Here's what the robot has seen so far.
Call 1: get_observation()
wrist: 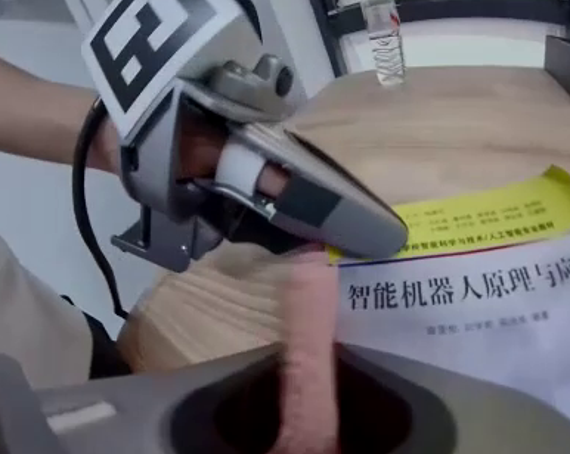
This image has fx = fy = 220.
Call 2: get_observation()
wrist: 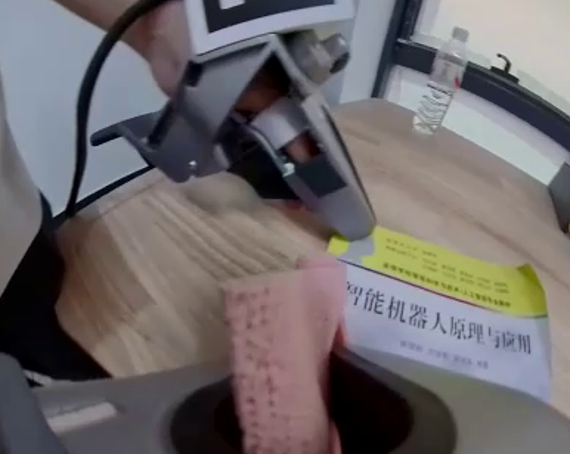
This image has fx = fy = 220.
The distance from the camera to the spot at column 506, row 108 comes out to 20 inches.
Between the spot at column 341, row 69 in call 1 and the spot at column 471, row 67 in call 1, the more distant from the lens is the spot at column 341, row 69 in call 1.
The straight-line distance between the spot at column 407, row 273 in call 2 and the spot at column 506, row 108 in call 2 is 36 inches.
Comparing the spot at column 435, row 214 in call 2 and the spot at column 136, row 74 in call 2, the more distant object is the spot at column 136, row 74 in call 2.
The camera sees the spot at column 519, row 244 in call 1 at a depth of 3 inches.
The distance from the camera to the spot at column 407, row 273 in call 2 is 6 inches.
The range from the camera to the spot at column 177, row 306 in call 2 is 5 inches.
